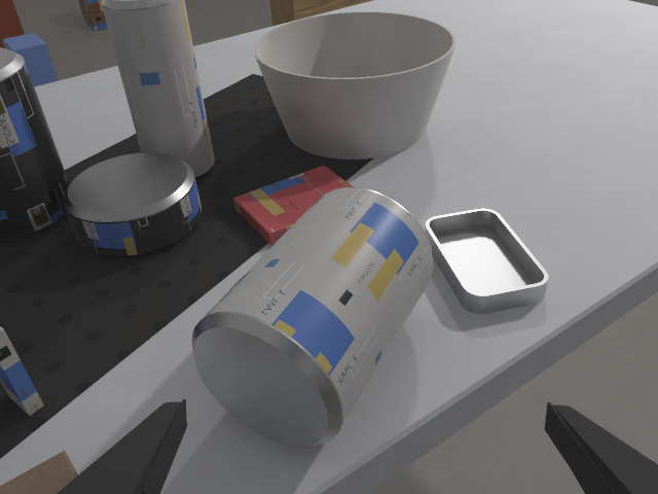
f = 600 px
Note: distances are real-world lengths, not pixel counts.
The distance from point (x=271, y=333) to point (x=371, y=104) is 25 cm.
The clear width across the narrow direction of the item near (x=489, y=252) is 4 cm.
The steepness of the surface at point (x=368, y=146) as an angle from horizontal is 74 degrees.
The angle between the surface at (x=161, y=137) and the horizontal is 90 degrees.
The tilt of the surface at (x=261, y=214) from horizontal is 0 degrees.
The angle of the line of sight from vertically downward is 53 degrees.
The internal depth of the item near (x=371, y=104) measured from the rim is 7 cm.
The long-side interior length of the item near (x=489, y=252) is 7 cm.
